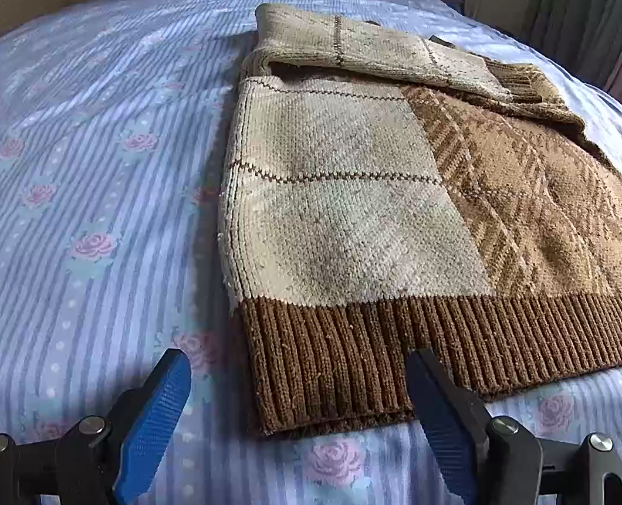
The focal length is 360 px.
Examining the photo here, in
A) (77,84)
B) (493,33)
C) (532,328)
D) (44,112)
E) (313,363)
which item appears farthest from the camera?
(493,33)

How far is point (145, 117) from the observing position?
215mm

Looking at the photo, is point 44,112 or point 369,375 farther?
point 44,112

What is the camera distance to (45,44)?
37.2cm

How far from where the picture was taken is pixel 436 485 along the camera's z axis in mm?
109

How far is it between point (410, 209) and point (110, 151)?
0.585ft

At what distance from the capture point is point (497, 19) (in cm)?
179.9

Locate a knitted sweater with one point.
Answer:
(361, 214)

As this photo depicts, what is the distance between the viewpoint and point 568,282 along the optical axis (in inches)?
6.59

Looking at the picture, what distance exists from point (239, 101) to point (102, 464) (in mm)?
219

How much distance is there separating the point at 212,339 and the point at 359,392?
0.190 feet

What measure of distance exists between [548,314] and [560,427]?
0.191ft

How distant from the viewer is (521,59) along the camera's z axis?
0.60m

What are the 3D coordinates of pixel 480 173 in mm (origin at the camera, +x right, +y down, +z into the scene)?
(114, -53, 220)

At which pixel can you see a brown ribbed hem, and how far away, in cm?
[361, 355], 13.3 cm

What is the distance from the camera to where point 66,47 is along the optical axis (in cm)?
32.9

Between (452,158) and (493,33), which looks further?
(493,33)

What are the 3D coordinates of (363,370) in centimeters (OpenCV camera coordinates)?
(2.0, 4.4, 12.9)

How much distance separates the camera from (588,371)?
134mm
